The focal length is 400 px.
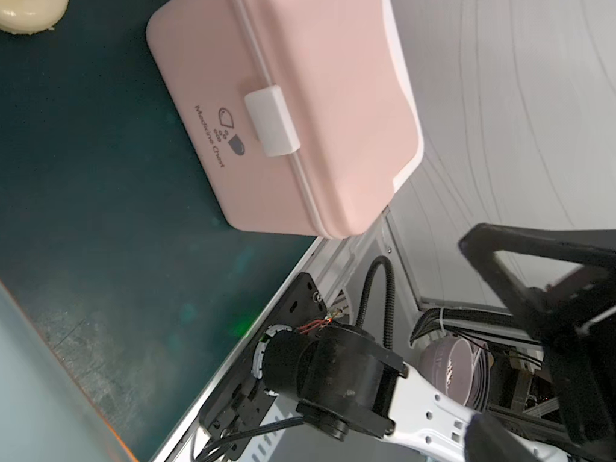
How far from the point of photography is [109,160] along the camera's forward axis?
31.5 centimetres

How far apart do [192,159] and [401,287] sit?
43.1cm

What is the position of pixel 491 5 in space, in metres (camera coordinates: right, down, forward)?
(0.178, -0.208, 0.406)

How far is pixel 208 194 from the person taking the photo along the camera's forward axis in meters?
0.390

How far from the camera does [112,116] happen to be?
316 mm

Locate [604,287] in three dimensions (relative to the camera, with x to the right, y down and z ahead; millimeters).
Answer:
(129, 23, 190)

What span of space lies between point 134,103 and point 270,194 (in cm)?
13.6

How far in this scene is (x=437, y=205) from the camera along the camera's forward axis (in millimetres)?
587

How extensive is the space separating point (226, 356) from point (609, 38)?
0.449m

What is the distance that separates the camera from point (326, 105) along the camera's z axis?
0.284m

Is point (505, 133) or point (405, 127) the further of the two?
point (505, 133)

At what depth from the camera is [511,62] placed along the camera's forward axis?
1.407 ft

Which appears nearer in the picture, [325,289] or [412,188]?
[325,289]

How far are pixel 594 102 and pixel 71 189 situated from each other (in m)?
0.479

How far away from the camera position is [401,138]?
362 mm

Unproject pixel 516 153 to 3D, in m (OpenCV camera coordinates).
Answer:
(0.236, -0.084, 0.484)

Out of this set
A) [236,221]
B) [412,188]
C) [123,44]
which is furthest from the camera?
[412,188]

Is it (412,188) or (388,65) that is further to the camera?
(412,188)

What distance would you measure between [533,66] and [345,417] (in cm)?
36.4

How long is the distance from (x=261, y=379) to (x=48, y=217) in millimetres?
255

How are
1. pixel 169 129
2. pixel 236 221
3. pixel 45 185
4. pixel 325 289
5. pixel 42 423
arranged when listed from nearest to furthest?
pixel 42 423 → pixel 45 185 → pixel 169 129 → pixel 236 221 → pixel 325 289

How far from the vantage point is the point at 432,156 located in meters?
0.542

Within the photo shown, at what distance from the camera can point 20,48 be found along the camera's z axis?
0.866 feet
